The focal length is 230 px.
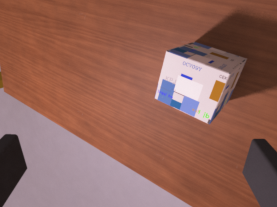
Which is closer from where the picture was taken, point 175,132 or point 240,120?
point 240,120

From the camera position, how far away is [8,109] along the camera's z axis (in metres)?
2.459

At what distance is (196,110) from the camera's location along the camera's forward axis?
0.778 ft

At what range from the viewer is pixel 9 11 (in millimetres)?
506

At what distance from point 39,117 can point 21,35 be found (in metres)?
1.792

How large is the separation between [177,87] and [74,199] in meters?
2.386

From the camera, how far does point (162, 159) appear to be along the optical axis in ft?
1.295

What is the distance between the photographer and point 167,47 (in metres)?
0.321

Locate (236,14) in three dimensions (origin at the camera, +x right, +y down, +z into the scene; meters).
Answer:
(0.112, -0.102, 0.259)

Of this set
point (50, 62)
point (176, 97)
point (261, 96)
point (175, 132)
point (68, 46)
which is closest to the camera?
point (176, 97)

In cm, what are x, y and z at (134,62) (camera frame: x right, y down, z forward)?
(-0.6, -6.6, 36.0)

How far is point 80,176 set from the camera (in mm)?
2071

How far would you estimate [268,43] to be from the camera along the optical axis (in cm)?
25.1

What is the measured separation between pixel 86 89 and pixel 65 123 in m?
0.126

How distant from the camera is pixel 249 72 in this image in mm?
271

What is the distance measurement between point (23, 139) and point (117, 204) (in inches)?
52.35

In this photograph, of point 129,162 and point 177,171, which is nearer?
point 177,171
